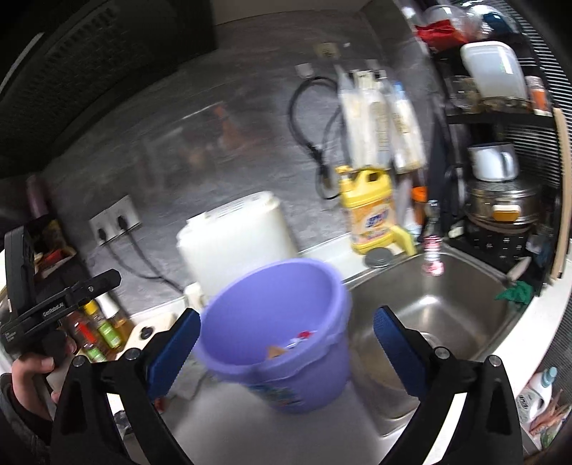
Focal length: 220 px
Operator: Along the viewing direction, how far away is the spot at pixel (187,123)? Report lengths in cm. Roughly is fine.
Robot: about 45 cm
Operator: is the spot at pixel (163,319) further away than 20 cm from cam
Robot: yes
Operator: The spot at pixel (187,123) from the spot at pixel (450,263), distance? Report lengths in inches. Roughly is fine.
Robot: about 30 in
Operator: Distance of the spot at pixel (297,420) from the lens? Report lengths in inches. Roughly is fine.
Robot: about 10 in
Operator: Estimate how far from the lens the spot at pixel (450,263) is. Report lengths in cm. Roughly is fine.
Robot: about 44 cm
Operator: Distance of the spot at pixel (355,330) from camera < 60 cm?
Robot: yes
